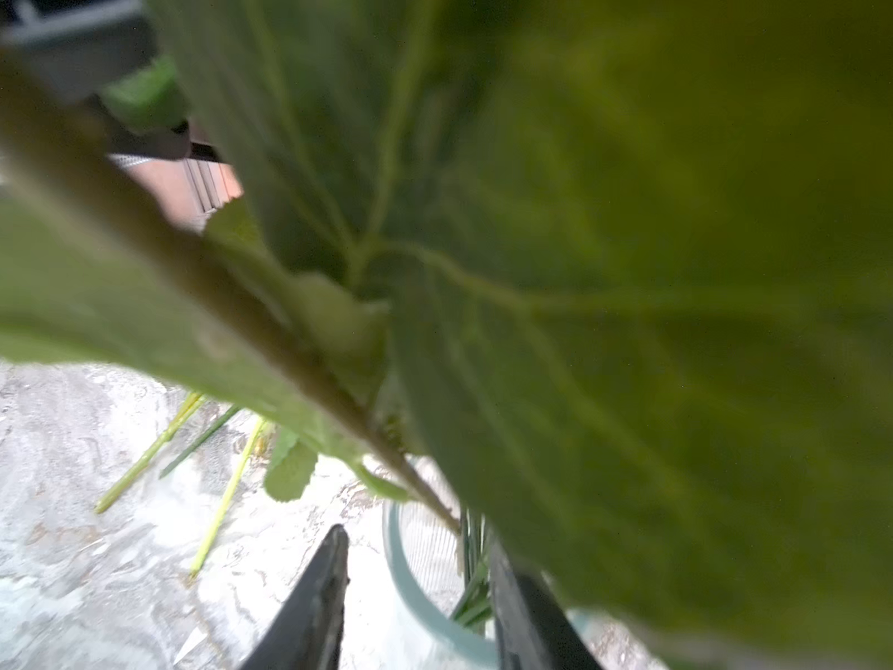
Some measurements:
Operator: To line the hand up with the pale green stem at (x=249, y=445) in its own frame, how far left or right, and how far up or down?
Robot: left: 14.4 centimeters, then down: 15.0 centimeters
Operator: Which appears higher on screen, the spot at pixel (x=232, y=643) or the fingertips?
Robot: the fingertips
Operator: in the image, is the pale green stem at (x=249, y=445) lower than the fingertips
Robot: no
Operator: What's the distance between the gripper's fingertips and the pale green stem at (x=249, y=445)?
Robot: 28.4 centimeters
